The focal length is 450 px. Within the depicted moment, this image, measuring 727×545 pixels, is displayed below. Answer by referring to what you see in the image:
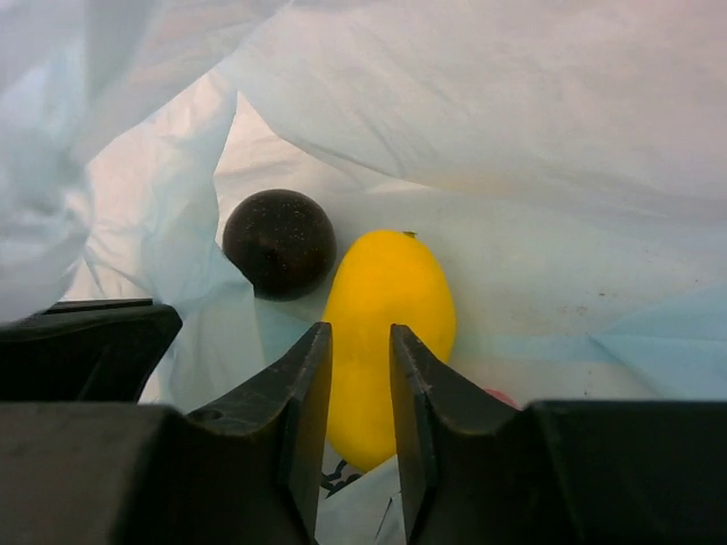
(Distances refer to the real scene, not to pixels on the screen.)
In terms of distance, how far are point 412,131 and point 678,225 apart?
15.5 centimetres

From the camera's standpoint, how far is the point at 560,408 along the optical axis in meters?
0.033

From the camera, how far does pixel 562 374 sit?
0.216 meters

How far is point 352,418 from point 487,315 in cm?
9.6

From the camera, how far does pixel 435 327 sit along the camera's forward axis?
7.75 inches

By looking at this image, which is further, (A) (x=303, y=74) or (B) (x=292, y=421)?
(A) (x=303, y=74)

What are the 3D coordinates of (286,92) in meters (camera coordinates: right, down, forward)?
(-0.054, -0.133, 0.334)

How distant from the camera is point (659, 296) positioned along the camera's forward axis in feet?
0.691

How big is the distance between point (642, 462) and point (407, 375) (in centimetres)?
6.9

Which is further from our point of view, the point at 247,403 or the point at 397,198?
the point at 397,198

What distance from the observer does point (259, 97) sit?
1.131 feet

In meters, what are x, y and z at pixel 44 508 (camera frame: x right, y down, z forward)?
(-0.021, 0.016, 0.029)

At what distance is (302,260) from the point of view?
0.222m

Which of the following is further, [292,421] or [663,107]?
[663,107]

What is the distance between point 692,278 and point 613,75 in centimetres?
12.1

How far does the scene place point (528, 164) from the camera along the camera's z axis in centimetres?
25.1

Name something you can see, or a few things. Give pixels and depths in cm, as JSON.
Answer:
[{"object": "yellow oval fruit", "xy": [389, 290], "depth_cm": 19.7}, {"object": "small dark round fruit", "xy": [278, 242], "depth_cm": 21.8}]

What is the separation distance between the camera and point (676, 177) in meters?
0.223
